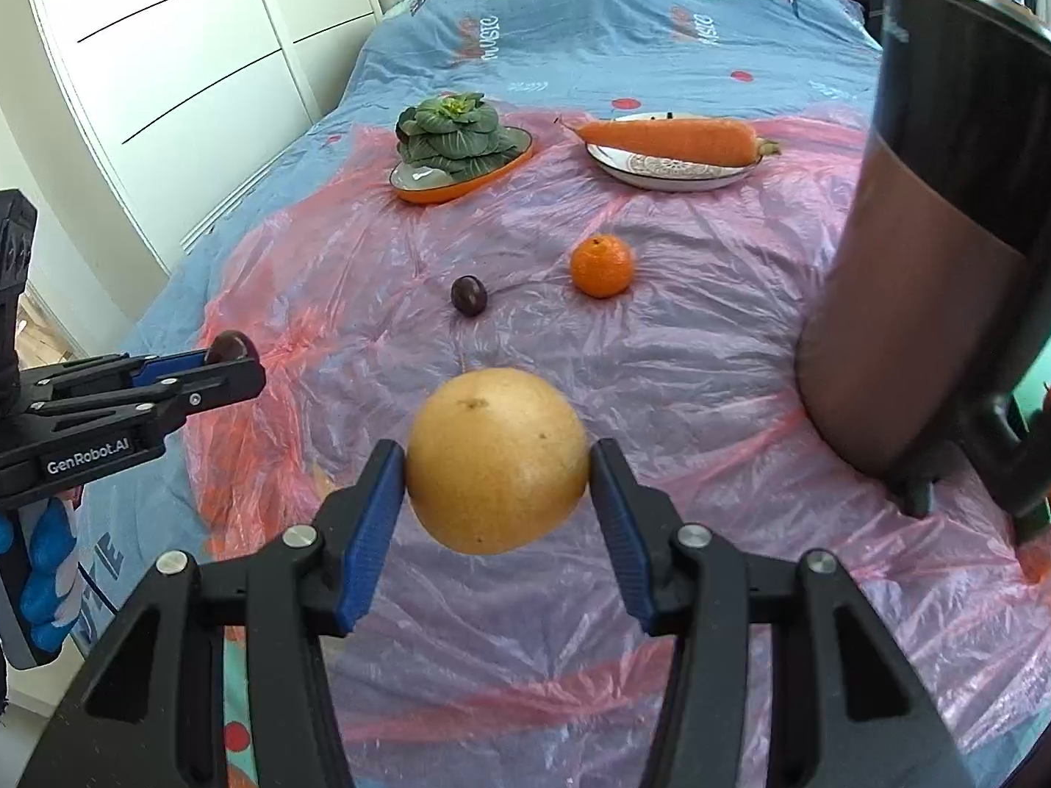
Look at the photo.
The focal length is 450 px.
The width of the large yellow-orange grapefruit is 5 centimeters.
From the lens, the large yellow-orange grapefruit is about 10 centimeters away.
